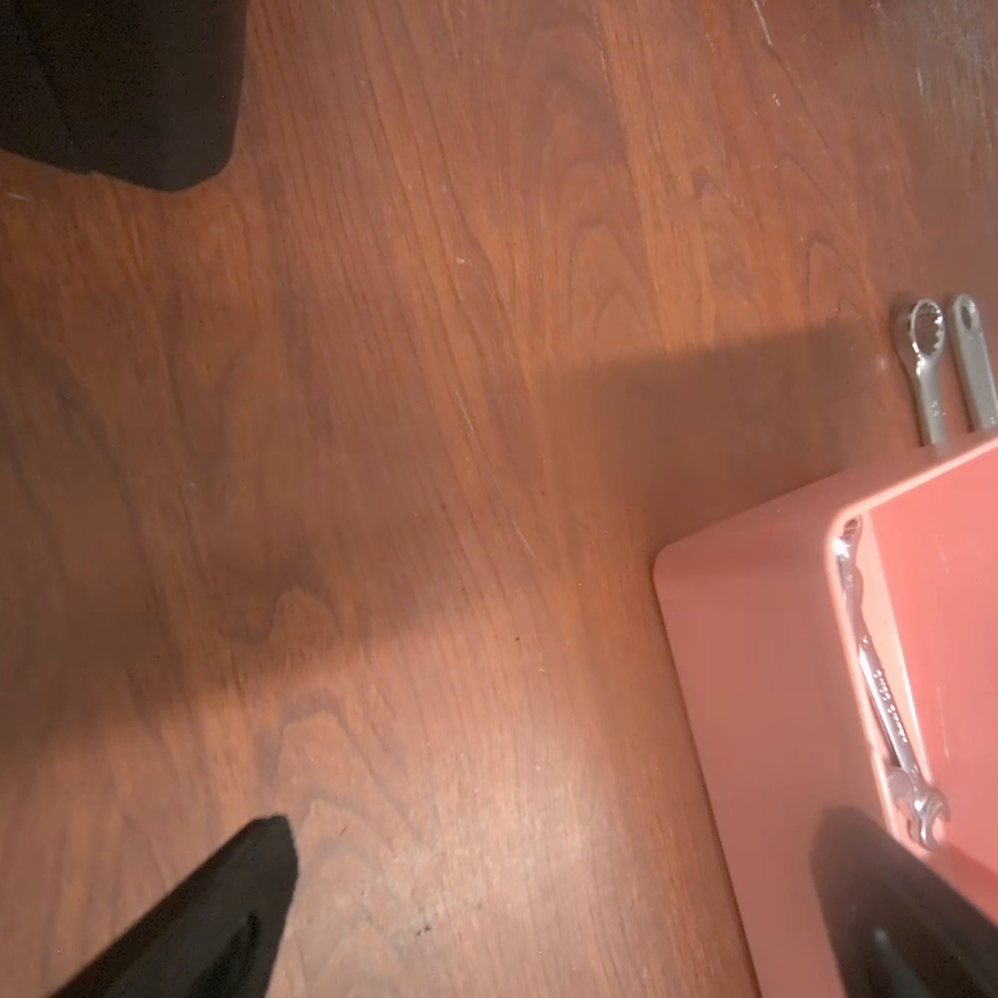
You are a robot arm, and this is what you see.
the depth at the pink storage box near column 990, row 605 in inches? Format: JSON
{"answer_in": 9.6}

from the fingertips, is the small open-end wrench near column 918, row 330 under 5 in away
Format: JSON
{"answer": false}

Check whether the pink storage box near column 990, row 605 lies right of the TCP. Format: JSON
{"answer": true}

